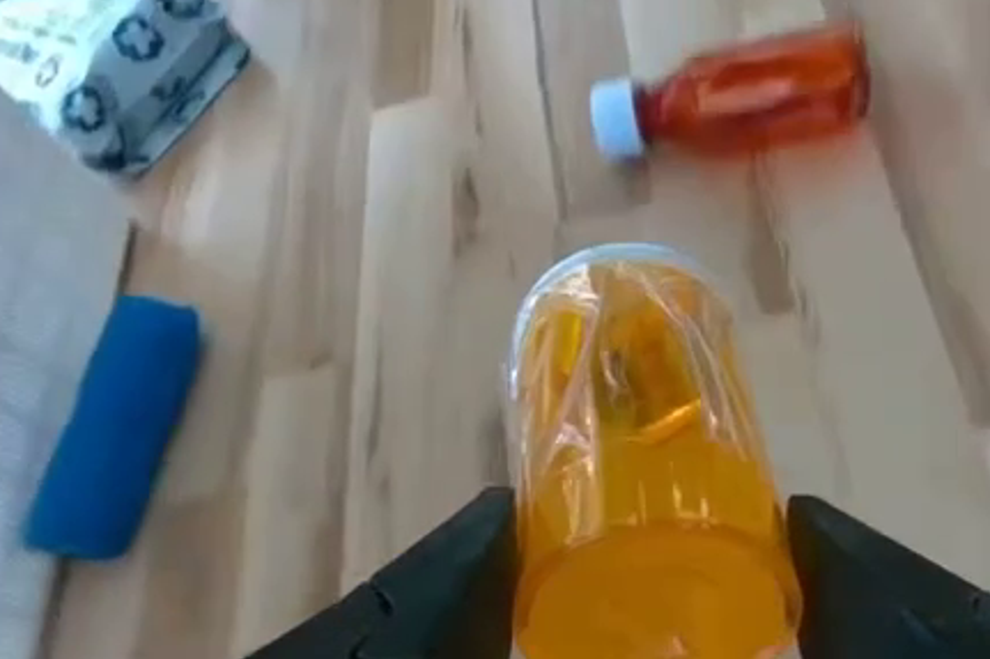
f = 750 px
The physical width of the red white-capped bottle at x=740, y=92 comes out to 4 centimeters.
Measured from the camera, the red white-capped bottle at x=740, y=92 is 29 centimeters away.
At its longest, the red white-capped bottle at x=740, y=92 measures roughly 11 centimeters.
